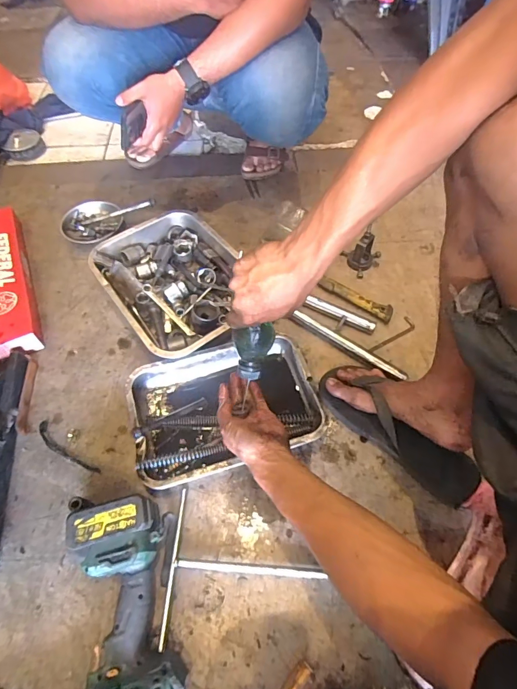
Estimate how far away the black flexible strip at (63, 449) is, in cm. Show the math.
Edge pixels: (41, 421), (99, 474)
True size ≈ 12.8 cm
Size in pixels = sqrt((99 - 41)^2 + (474 - 421)^2) = 79 px
Focal length ≈ 390 px
Distance = focal length * true size / size in pixels = 390 * 12.8 / 79 = 63.2 cm
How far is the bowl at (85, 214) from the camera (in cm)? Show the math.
Edge pixels: (61, 222), (124, 222)
True size ≈ 15.3 cm
Size in pixels = 124 - 61 = 63 px
Distance = focal length * true size / size in pixels = 390 * 15.3 / 63 = 94.7 cm
